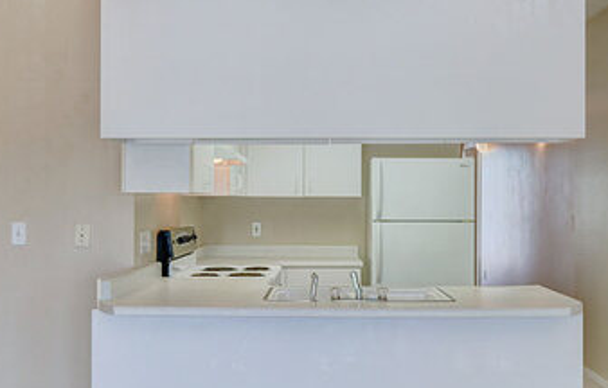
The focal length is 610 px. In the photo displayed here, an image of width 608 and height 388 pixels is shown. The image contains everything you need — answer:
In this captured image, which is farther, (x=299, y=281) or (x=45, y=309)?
(x=299, y=281)

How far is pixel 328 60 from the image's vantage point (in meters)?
2.71

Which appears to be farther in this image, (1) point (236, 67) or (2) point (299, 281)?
(2) point (299, 281)

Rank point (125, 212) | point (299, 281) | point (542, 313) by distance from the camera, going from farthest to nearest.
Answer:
point (299, 281) → point (125, 212) → point (542, 313)

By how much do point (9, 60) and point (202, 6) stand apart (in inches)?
41.8

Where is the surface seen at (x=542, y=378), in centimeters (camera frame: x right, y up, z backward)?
(100, -77, -249)

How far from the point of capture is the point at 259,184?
4644 millimetres

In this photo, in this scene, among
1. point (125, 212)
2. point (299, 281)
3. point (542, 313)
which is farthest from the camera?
point (299, 281)

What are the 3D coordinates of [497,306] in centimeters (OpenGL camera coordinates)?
(79, -46, -246)

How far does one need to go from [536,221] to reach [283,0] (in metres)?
3.60

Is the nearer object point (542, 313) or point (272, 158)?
point (542, 313)

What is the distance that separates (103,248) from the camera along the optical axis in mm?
3048

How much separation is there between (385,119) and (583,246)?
103 inches

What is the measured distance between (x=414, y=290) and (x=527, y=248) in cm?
297

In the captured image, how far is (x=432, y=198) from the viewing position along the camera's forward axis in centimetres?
464

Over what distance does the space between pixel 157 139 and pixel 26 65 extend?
83cm

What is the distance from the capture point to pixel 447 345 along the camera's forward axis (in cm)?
252

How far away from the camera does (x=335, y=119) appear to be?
2714mm

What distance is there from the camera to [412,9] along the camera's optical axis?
267cm

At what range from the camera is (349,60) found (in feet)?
8.87

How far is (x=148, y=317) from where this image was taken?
8.50 ft

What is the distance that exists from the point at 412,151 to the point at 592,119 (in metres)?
1.40

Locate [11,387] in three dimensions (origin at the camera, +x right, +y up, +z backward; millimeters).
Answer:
(-1428, -947, -3033)
